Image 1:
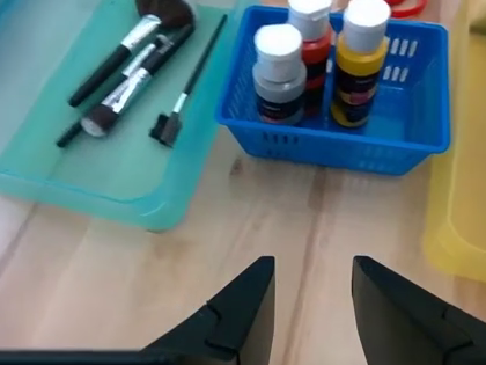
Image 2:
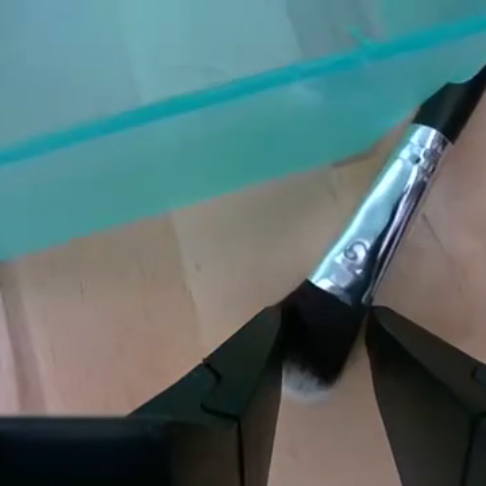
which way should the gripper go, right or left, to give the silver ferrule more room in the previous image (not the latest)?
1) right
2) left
1) right
